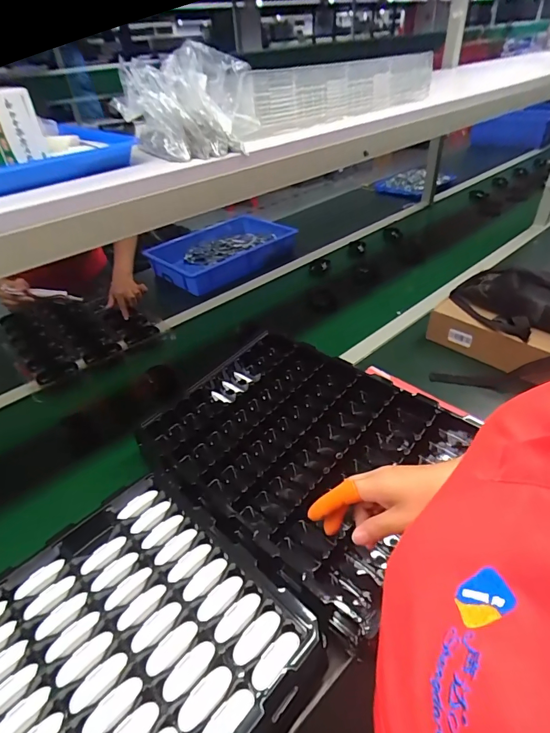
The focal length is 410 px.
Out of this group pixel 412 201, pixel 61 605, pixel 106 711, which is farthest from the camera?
pixel 412 201

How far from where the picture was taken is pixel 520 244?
138.1cm

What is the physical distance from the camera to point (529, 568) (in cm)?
17.3

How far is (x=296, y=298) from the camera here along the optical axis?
1126mm

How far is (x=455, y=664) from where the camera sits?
0.535 feet

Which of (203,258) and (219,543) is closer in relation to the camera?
(219,543)

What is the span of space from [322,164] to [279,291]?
54.0 cm

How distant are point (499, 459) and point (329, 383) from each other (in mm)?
496

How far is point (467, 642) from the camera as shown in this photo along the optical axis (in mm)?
165

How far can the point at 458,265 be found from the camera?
127.6 cm

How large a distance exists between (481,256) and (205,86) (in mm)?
1081

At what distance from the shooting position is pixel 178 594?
0.496 m

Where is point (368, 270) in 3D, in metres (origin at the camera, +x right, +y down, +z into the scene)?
(0.283, -0.291, 1.235)

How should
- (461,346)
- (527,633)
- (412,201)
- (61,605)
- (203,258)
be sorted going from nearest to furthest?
1. (527,633)
2. (61,605)
3. (461,346)
4. (203,258)
5. (412,201)

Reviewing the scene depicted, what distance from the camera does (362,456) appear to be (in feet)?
2.088

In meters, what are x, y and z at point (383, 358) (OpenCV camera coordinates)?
(0.245, -0.017, 0.919)

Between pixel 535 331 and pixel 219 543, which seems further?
pixel 535 331

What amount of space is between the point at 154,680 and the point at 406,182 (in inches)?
81.50

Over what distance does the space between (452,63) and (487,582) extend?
5.986 feet

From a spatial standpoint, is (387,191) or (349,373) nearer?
(349,373)

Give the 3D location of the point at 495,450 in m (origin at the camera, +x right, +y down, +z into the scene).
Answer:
(0.138, 0.052, 0.255)

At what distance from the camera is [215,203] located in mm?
541

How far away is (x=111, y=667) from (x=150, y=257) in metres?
1.090
